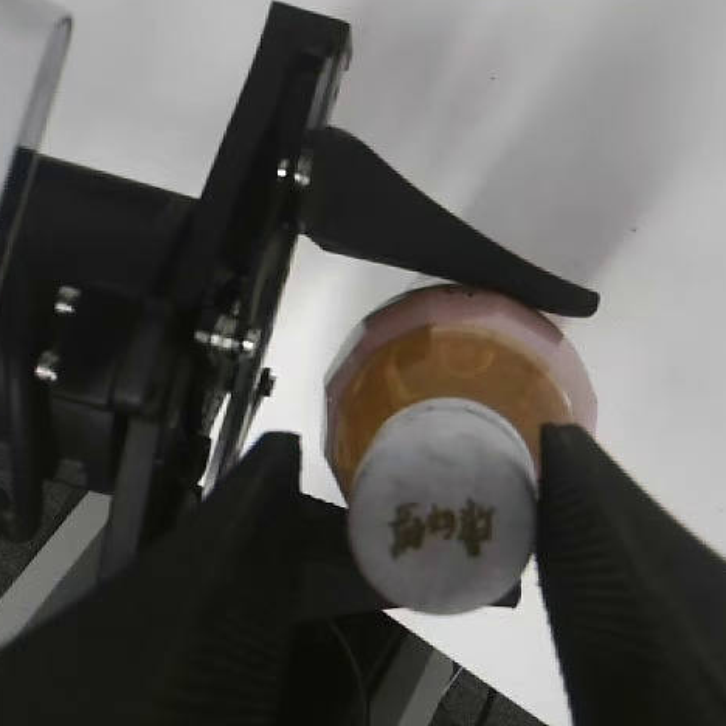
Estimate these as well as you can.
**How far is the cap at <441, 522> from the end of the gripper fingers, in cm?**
0.8

